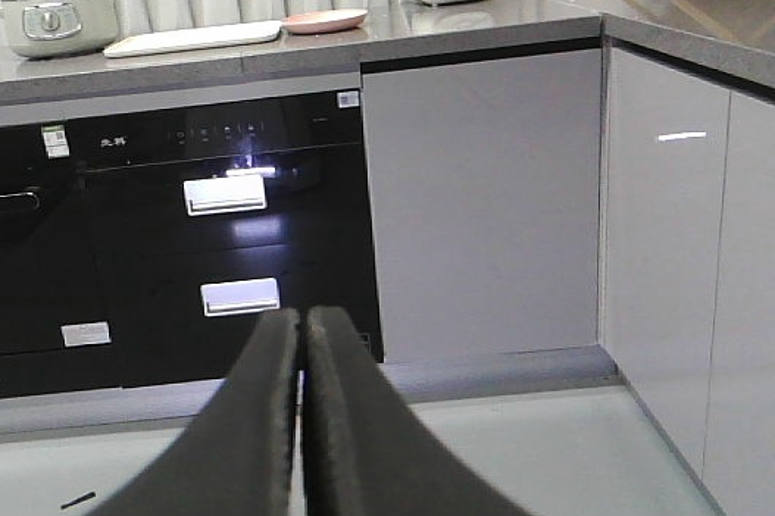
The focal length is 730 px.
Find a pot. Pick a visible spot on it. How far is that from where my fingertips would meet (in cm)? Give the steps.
Where the fingertips would meet: pixel (304, 361), depth ≈ 12.0 cm
Pot: pixel (58, 22), depth ≈ 158.8 cm
Ahead = object depth - fingertip depth = 158.8 - 12.0 = 146.8 cm
Right of the fingertips ≈ -53.4 cm
Down from the fingertips ≈ -37.1 cm
Total distance = sqrt(ahead^2 + right^2 + down^2) = sqrt(146.8^2 + (-53.4)^2 + (-37.1)^2) = 160.6 cm
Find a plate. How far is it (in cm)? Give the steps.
Pixel: (336, 19)
Edge pixels: (283, 26), (363, 18)
Span in pixels = sqrt((363 - 283)^2 + (26 - 18)^2) = 80 px
Actual span ≈ 17.5 cm
Distance = focal length * actual span / span in pixels = 730 * 17.5 / 80 = 159.7 cm
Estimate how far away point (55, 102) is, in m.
1.434
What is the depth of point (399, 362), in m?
1.622
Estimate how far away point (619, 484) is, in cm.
135.3
